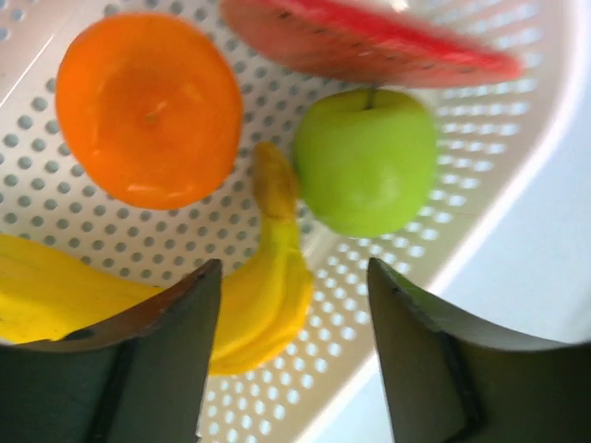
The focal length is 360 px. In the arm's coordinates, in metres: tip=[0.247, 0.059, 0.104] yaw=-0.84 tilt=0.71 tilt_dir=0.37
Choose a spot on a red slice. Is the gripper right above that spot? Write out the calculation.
Red slice: pixel (370, 41)
Spot straight below the gripper: (265, 235)
Gap right in the picture ≈ 0.038 m
Gap up in the picture ≈ 0.089 m
Picture right, in the arm's axes = (cos(yaw), sin(yaw)) = (cos(-0.84), sin(-0.84)) = (0.667, -0.745)
Picture up, in the arm's axes = (-sin(yaw), cos(yaw)) = (0.745, 0.667)
Move = gap right × picture right + gap up × picture up = 0.038 × (0.667, -0.745) + 0.089 × (0.745, 0.667) = (0.092, 0.031) m
New position = tip + move = (0.247, 0.059) + (0.092, 0.031) = (0.339, 0.090) m
Length of the move = √(0.092² + 0.031²) = 0.097 m
Lined up (within 0.02 m)? 0.097 ≥ 0.02, so no
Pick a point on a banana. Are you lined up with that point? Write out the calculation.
Banana: pixel (271, 305)
Spot straight below the gripper: (265, 235)
Gap right in the picture ≈ -0.003 m
Gap up in the picture ≈ -0.031 m
Picture right, in the arm's axes = (cos(yaw), sin(yaw)) = (cos(-0.84), sin(-0.84)) = (0.667, -0.745)
Picture up, in the arm's axes = (-sin(yaw), cos(yaw)) = (0.745, 0.667)
Move = gap right × picture right + gap up × picture up = -0.003 × (0.667, -0.745) + (-0.031) × (0.745, 0.667) = (-0.025, -0.018) m
New position = tip + move = (0.247, 0.059) + (-0.025, -0.018) = (0.222, 0.041) m
Length of the move = √((-0.025)² + (-0.018)²) = 0.031 m
Lined up (within 0.02 m)? 0.031 ≥ 0.02, so no
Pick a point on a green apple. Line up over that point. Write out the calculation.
Green apple: pixel (367, 161)
Spot straight below the gripper: (265, 235)
Gap right in the picture ≈ 0.043 m
Gap up in the picture ≈ 0.039 m
Picture right, in the arm's axes = (cos(yaw), sin(yaw)) = (cos(-0.84), sin(-0.84)) = (0.667, -0.745)
Picture up, in the arm's axes = (-sin(yaw), cos(yaw)) = (0.745, 0.667)
Move = gap right × picture right + gap up × picture up = 0.043 × (0.667, -0.745) + 0.039 × (0.745, 0.667) = (0.058, -0.006) m
New position = tip + move = (0.247, 0.059) + (0.058, -0.006) = (0.305, 0.053) m
Length of the move = √(0.058² + (-0.006)²) = 0.058 m
Already lined up (within 0.02 m)? 0.058 ≥ 0.02, so no
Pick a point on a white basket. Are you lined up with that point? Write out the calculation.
White basket: pixel (516, 185)
Spot straight below the gripper: (265, 235)
Gap right in the picture ≈ 0.118 m
Gap up in the picture ≈ 0.027 m
Picture right, in the arm's axes = (cos(yaw), sin(yaw)) = (cos(-0.84), sin(-0.84)) = (0.667, -0.745)
Picture up, in the arm's axes = (-sin(yaw), cos(yaw)) = (0.745, 0.667)
Move = gap right × picture right + gap up × picture up = 0.118 × (0.667, -0.745) + 0.027 × (0.745, 0.667) = (0.099, -0.070) m
New position = tip + move = (0.247, 0.059) + (0.099, -0.070) = (0.346, -0.011) m
Length of the move = √(0.099² + (-0.070)²) = 0.121 m
Lined up (within 0.02 m)? 0.121 ≥ 0.02, so no
